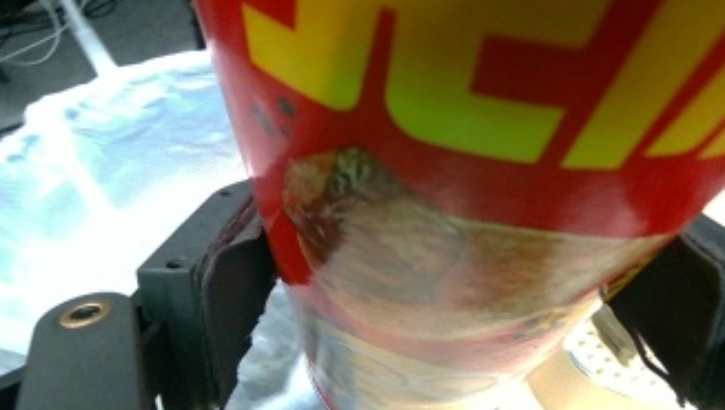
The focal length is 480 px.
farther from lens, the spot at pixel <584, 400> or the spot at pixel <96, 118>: the spot at pixel <584, 400>
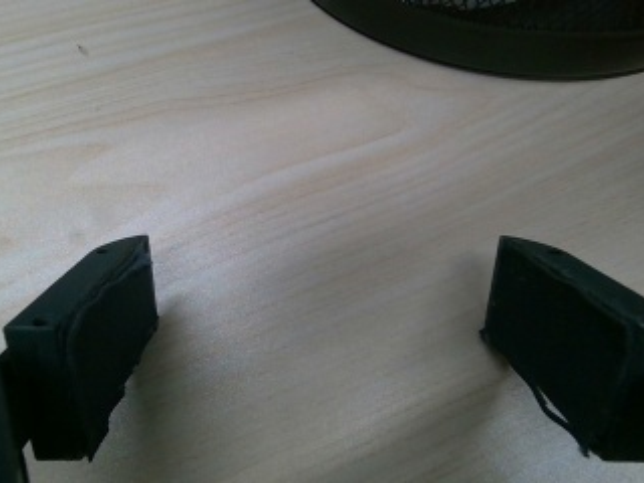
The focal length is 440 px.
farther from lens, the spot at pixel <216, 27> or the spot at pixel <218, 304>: the spot at pixel <216, 27>
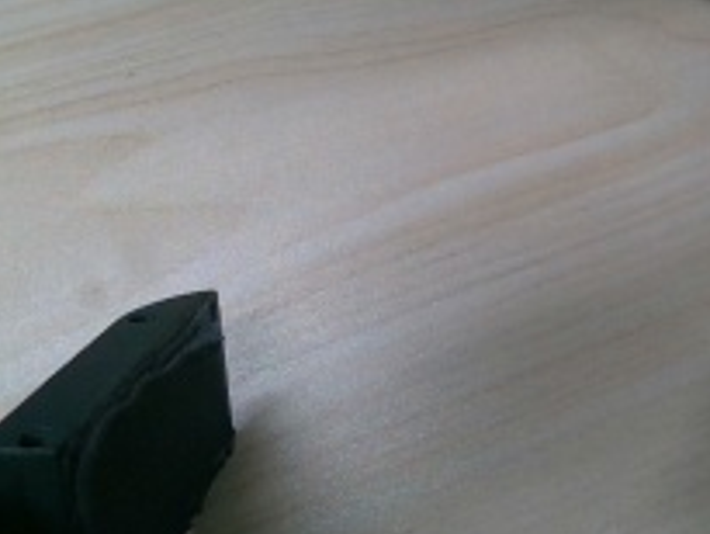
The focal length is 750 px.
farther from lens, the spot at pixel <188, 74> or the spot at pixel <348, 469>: the spot at pixel <188, 74>
